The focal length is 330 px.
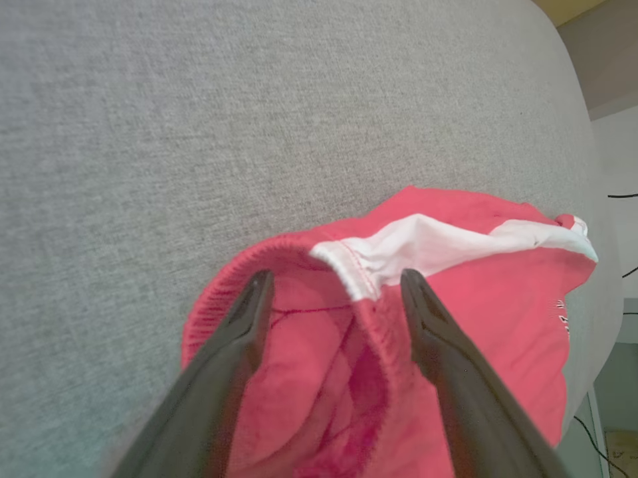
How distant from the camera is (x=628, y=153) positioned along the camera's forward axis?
75.8 cm

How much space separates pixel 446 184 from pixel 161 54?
181mm

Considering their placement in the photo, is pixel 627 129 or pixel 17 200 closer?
pixel 17 200

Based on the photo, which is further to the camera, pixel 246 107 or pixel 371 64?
pixel 371 64

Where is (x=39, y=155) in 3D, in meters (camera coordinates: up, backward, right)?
(0.027, -0.108, -0.091)

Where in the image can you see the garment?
[474,299]

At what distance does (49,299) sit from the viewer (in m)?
0.101

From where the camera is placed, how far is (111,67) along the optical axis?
0.127 m

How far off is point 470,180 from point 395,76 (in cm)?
9.3

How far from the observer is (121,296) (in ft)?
0.364

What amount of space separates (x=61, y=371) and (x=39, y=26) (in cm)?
12.0

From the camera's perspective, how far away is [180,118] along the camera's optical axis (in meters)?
0.136

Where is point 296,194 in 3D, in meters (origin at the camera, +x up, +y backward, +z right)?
(0.021, -0.156, -0.010)

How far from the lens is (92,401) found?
0.330ft

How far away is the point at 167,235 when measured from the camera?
0.123m

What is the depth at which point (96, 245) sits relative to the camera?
0.110 meters

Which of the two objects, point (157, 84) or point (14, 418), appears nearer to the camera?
point (14, 418)

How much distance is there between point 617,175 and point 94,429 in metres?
1.122
